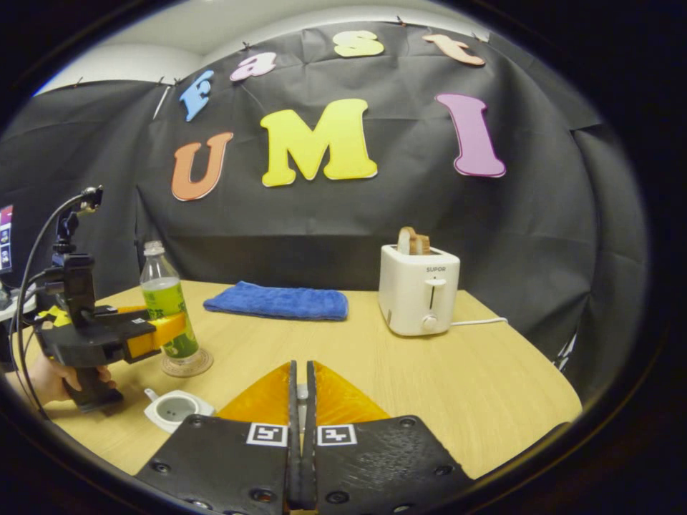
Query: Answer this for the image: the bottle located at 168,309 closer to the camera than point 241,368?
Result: Yes
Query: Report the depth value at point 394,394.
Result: 0.248 m
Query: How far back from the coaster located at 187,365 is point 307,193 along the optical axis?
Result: 0.372 m
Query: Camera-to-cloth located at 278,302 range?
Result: 0.528 m
